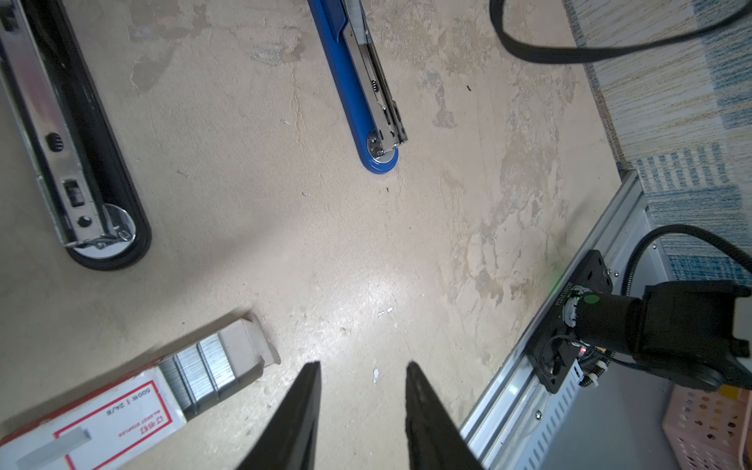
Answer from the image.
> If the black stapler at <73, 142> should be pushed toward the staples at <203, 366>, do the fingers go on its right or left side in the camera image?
left
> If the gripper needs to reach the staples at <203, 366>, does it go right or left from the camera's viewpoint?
left
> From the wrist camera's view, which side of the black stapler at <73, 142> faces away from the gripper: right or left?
left
